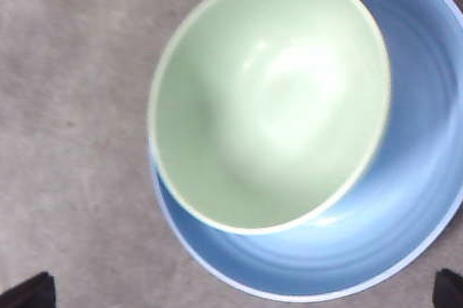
(1) How far is the bowl at (269, 101) from where the fingertips are? Measure in centimetres.
Solution: 20.8cm
